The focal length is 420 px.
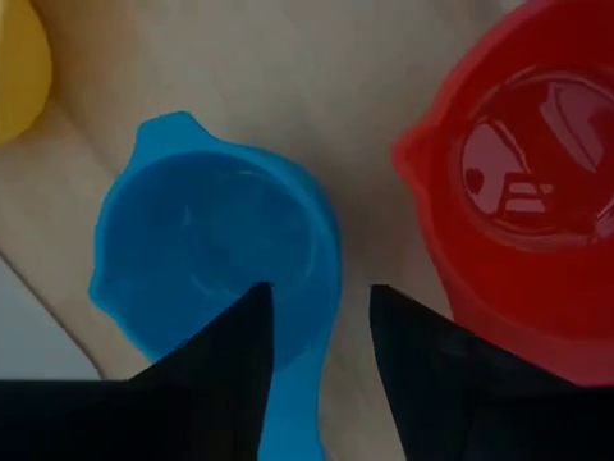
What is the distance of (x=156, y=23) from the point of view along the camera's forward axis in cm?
13.7

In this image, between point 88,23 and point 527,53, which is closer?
point 527,53

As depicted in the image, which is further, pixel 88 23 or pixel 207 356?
pixel 88 23

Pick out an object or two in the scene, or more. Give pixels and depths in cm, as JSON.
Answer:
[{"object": "light blue measuring cup", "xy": [206, 243], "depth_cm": 13.9}, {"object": "red cup", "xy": [546, 192], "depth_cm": 11.7}]

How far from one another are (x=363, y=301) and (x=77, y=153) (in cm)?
12.0

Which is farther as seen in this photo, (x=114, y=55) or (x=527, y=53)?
(x=114, y=55)

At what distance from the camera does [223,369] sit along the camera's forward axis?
61 mm

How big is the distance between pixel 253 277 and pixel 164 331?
33mm

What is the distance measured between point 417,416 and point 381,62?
3.90 inches

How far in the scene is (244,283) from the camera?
0.14m

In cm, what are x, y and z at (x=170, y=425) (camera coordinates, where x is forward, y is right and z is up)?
(3.6, -1.2, -1.7)

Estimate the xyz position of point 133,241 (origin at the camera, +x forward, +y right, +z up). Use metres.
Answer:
(0.122, -0.052, -0.003)

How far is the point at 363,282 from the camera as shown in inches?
5.66

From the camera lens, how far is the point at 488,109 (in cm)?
11.4

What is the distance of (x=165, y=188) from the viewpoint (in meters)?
0.12

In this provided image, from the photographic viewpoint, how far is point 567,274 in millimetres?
110

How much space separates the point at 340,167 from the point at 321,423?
9.8cm

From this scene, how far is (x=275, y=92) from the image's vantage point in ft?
0.44
